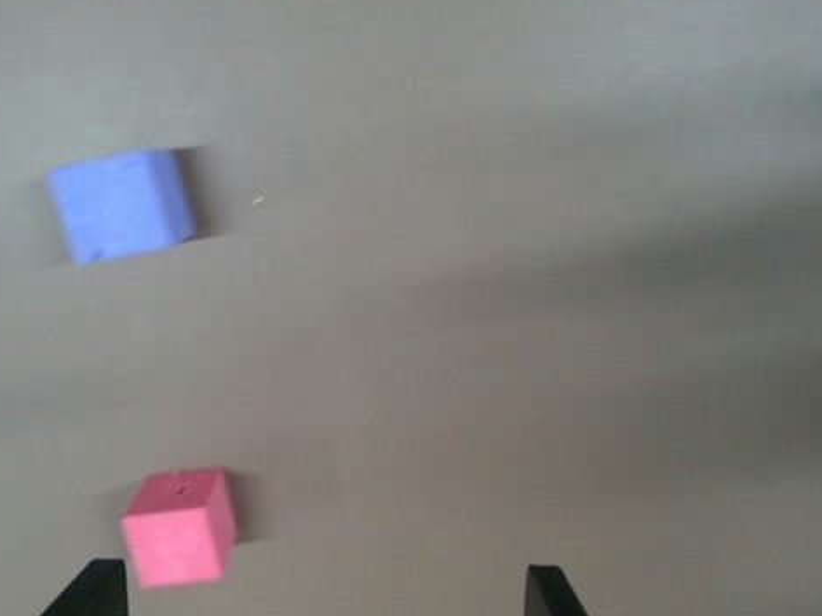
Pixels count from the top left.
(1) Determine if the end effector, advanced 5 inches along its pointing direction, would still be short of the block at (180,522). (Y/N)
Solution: Y
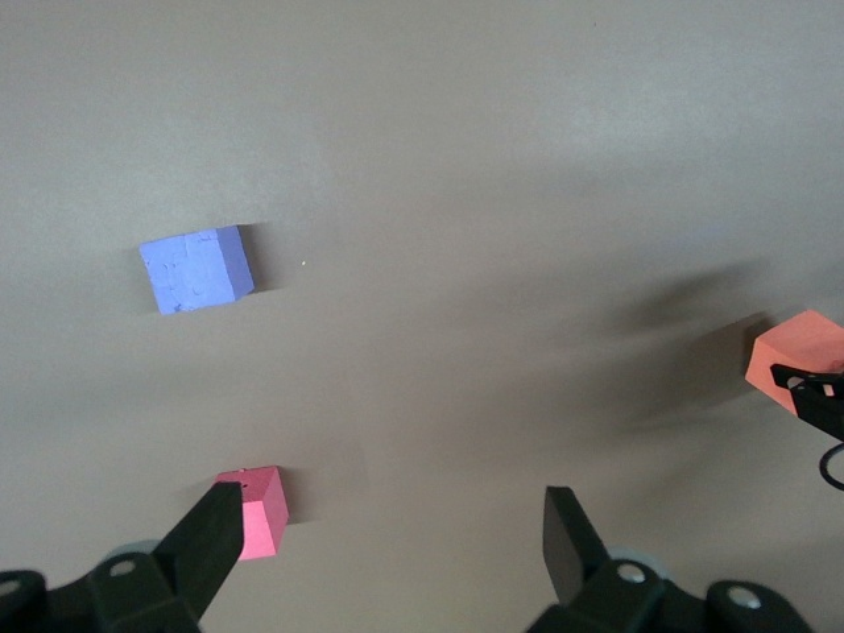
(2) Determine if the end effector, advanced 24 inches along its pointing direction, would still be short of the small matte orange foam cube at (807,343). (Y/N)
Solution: N
